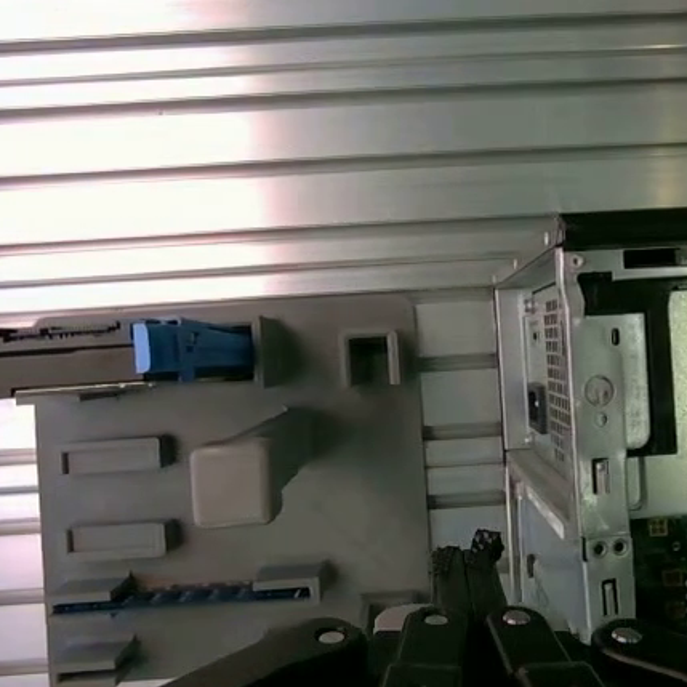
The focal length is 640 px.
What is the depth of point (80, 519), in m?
0.35
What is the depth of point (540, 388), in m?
0.32
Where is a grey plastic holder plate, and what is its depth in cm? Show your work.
Position in the image: (353, 513)
Opposite edges: (41, 500), (423, 477)
Size in pixels = sqrt((423 - 41)**2 + (500 - 477)**2) = 383 px
Real size ~ 21.5 cm
Distance = focal length * real size / size in pixels = 640 * 21.5 / 383 = 35.9 cm
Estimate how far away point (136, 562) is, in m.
0.35
